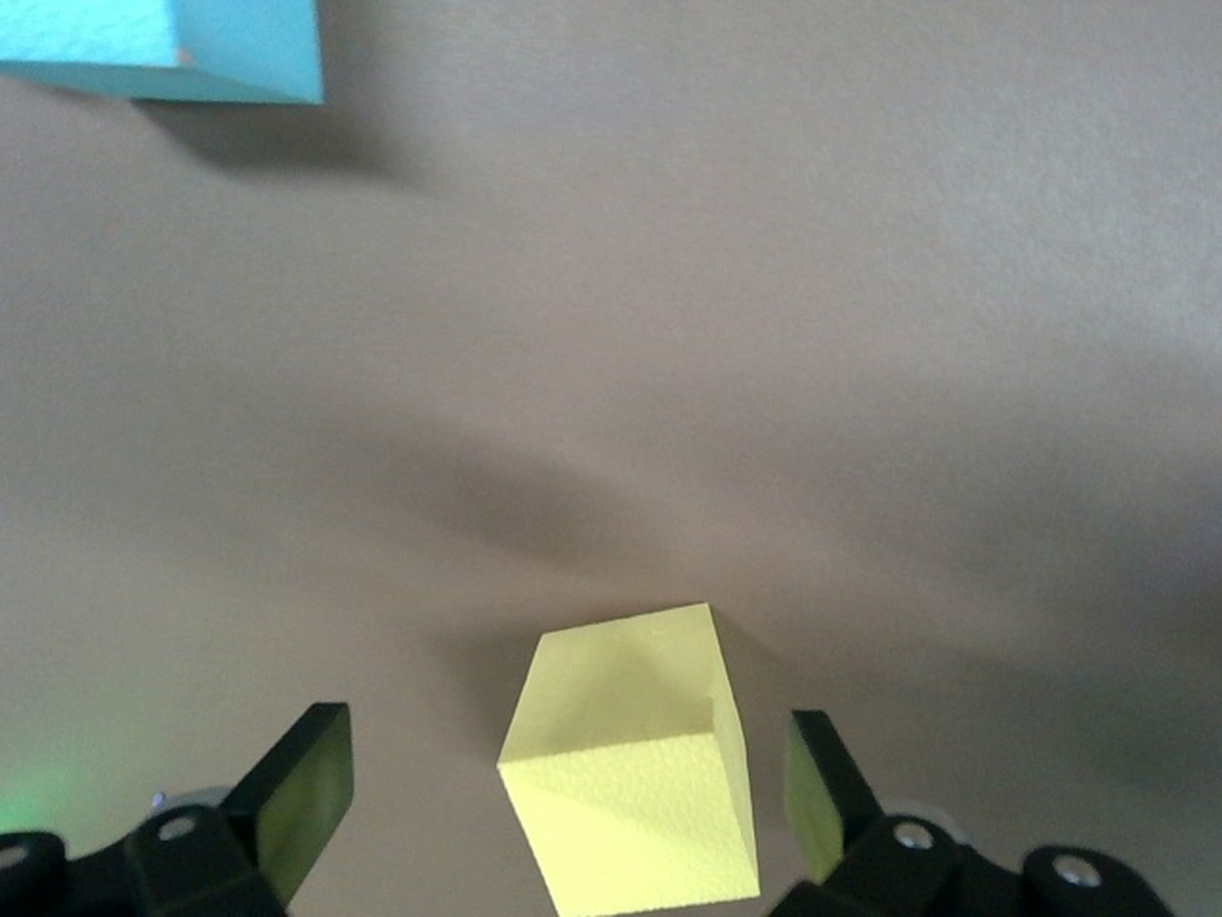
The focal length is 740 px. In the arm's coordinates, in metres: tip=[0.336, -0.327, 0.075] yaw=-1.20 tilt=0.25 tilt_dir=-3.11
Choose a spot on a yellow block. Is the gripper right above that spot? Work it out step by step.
Yellow block: at (621, 765)
Going straight down, the gripper lands at: (607, 572)
Error right in the image ≈ 0.009 m
Error up in the image ≈ -0.024 m
Image right, in the arm's axes = (cos(yaw), sin(yaw)) = (cos(-1.20), sin(-1.20)) = (0.362, -0.932)
Image up, in the arm's axes = (-sin(yaw), cos(yaw)) = (0.932, 0.362)
Move = error right × image right + error up × image up = 0.009 × (0.362, -0.932) + (-0.024) × (0.932, 0.362) = (-0.019, -0.017) m
Goal = tip + move = (0.336, -0.327) + (-0.019, -0.017) = (0.317, -0.344) m
Distance to move = √((-0.019)² + (-0.017)²) = 0.025 m
Lined up (within 0.02 m)? 0.025 ≥ 0.02, so no
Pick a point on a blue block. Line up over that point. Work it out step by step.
Blue block: at (138, 48)
Going straight down, the gripper lands at: (607, 572)
Error right in the image ≈ -0.085 m
Error up in the image ≈ 0.145 m
Image right, in the arm's axes = (cos(yaw), sin(yaw)) = (cos(-1.20), sin(-1.20)) = (0.362, -0.932)
Image up, in the arm's axes = (-sin(yaw), cos(yaw)) = (0.932, 0.362)
Move = error right × image right + error up × image up = -0.085 × (0.362, -0.932) + 0.145 × (0.932, 0.362) = (0.104, 0.132) m
Goal = tip + move = (0.336, -0.327) + (0.104, 0.132) = (0.440, -0.195) m
Distance to move = √(0.104² + 0.132²) = 0.168 m
Lined up before moving (within 0.02 m)? 0.168 ≥ 0.02, so no
